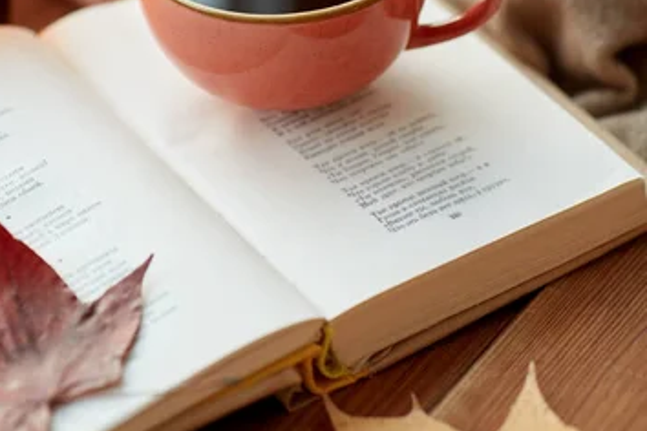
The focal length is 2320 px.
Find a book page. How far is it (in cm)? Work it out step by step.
Location: (355, 154)
Opposite edges: (53, 44), (635, 176)
Apparent span = sqrt((635 - 53)^2 + (176 - 44)^2) = 597 px
Physical span ≈ 18.8 cm
Distance = focal length * physical span / apparent span = 2320 * 18.8 / 597 = 73.1 cm
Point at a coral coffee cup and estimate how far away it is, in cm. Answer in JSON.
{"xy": [315, 33], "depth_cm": 71.0}
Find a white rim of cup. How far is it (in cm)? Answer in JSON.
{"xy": [276, 15], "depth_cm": 70.8}
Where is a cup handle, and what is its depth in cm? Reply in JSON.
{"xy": [474, 11], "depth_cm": 74.8}
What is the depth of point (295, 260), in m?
0.696
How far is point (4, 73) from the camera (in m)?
0.753
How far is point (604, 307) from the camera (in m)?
0.717
